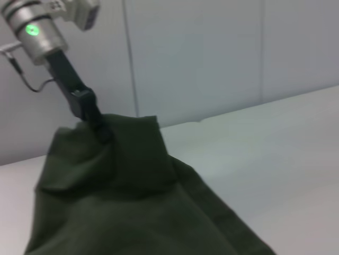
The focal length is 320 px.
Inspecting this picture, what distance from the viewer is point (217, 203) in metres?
0.459

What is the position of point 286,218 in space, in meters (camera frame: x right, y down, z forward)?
(0.147, 0.115, 0.415)

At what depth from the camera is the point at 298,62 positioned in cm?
98.6

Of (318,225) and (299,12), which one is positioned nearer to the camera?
(318,225)

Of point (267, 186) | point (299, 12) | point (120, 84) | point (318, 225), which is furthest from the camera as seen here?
point (299, 12)

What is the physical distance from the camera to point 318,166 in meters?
0.540

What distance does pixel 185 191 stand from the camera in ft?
1.596

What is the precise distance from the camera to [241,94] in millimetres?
942

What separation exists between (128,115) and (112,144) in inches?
14.16

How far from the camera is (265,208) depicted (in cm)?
44.3

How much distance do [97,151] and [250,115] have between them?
507 mm

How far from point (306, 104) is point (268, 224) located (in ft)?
1.932

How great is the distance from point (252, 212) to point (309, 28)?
2.405 feet

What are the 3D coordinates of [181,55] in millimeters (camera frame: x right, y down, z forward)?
(22, -190, 832)

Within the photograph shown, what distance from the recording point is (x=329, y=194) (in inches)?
18.11

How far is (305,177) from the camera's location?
20.18 inches

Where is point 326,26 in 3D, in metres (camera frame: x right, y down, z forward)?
(0.470, -0.311, 0.986)

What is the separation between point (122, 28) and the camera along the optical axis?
75.9 cm

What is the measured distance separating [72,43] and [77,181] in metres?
0.389

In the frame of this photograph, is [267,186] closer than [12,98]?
Yes

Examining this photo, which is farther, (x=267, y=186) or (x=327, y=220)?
(x=267, y=186)

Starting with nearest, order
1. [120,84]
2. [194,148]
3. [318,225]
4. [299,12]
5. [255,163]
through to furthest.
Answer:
1. [318,225]
2. [255,163]
3. [194,148]
4. [120,84]
5. [299,12]

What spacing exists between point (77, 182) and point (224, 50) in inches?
23.03
